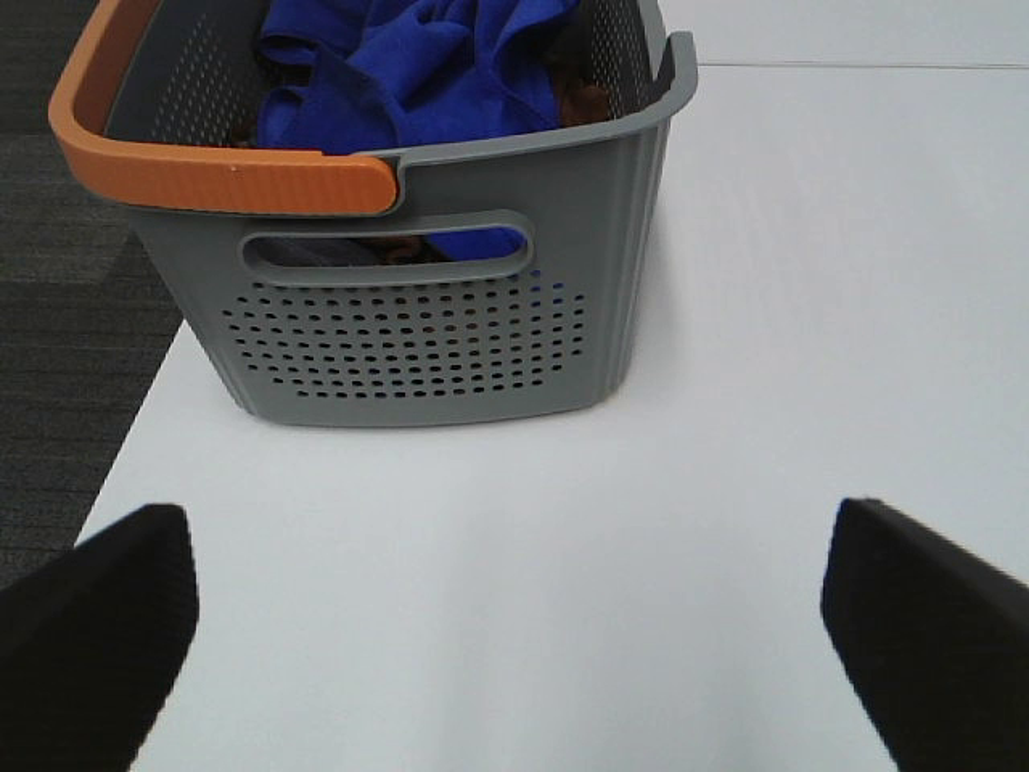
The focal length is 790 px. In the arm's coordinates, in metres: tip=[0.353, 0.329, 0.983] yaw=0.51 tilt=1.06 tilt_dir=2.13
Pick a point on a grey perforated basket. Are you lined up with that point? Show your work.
Grey perforated basket: pixel (434, 320)
Spot straight below the gripper: below the image
Offset right in the image ≈ -0.046 m
Offset up in the image ≈ 0.195 m
Image right, in the arm's axes = (cos(yaw), sin(yaw)) = (cos(0.51), sin(0.51)) = (0.873, 0.488)
Image up, in the arm's axes = (-sin(yaw), cos(yaw)) = (-0.488, 0.873)
Move = offset right · image right + offset up · image up = -0.046 · (0.873, 0.488) + 0.195 · (-0.488, 0.873) = (-0.135, 0.148) m
New position = tip + move = (0.353, 0.329) + (-0.135, 0.148) = (0.218, 0.477) m
Length of the move = √((-0.135)² + 0.148²) = 0.200 m
Lined up (within 0.02 m)? 0.200 ≥ 0.02, so no
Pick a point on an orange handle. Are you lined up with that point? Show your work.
Orange handle: pixel (209, 174)
Spot straight below the gripper: below the image
Offset right in the image ≈ -0.117 m
Offset up in the image ≈ 0.188 m
Image right, in the arm's axes = (cos(yaw), sin(yaw)) = (cos(0.51), sin(0.51)) = (0.873, 0.488)
Image up, in the arm's axes = (-sin(yaw), cos(yaw)) = (-0.488, 0.873)
Move = offset right · image right + offset up · image up = -0.117 · (0.873, 0.488) + 0.188 · (-0.488, 0.873) = (-0.194, 0.107) m
New position = tip + move = (0.353, 0.329) + (-0.194, 0.107) = (0.159, 0.436) m
Length of the move = √((-0.194)² + 0.107²) = 0.222 m
Lined up (within 0.02 m)? 0.222 ≥ 0.02, so no
